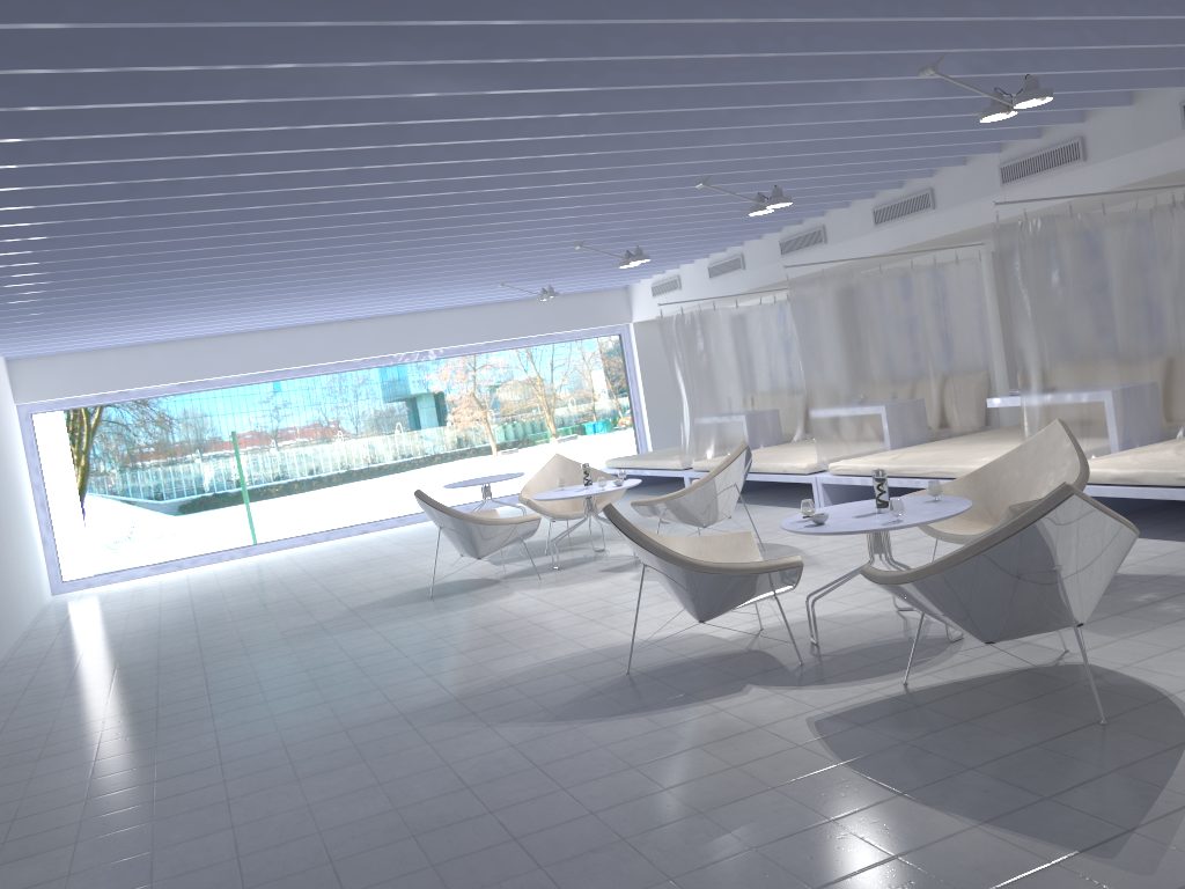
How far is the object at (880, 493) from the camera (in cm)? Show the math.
Opposite edges: (876, 468), (881, 512)
Actual size ≈ 19.4 cm
Size in pixels = sqrt((881 - 876)^2 + (512 - 468)^2) = 44 px
Focal length ≈ 1030 px
Distance = focal length * actual size / size in pixels = 1030 * 19.4 / 44 = 454.1 cm
